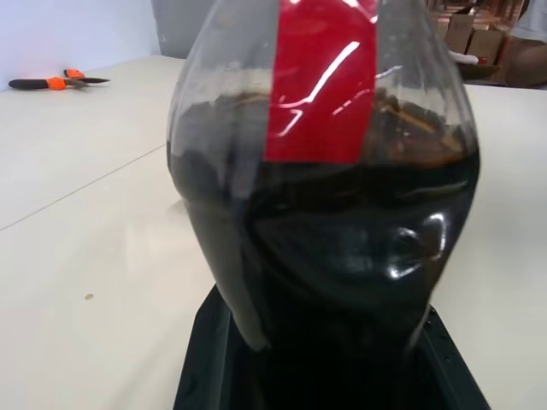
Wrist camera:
In this picture, how far from the camera is the spot at pixel (x=441, y=374)? Use m. Reply in plain English.
Roughly 0.062 m.
Find the real distance, not the image one, between the spot at pixel (x=231, y=334) and the spot at pixel (x=472, y=382). Use m. Reply in plain English.
roughly 0.044 m
Roughly how far is the spot at pixel (x=449, y=336) from the spot at pixel (x=197, y=361) in the actual scene? Use m. Reply in plain English.
It comes to 0.051 m.
Depth to the spot at pixel (x=437, y=350), please. Use m. Reply in plain English.
0.066 m.
Could you tell me how far apart the spot at pixel (x=441, y=374) and the spot at pixel (x=437, y=350) really are? Use m. Reply in plain English.
Somewhere around 0.005 m.
how far away is the spot at pixel (x=442, y=334) from the camera in this shot
Use m. Reply in plain English.
It's roughly 0.070 m from the lens.
From the viewpoint of this shot, is the spot at pixel (x=472, y=382) under 0.03 m away?
no
From this vantage point, how far off is the spot at pixel (x=449, y=336)? Use m. Reply in plain English.
Depth: 0.071 m.
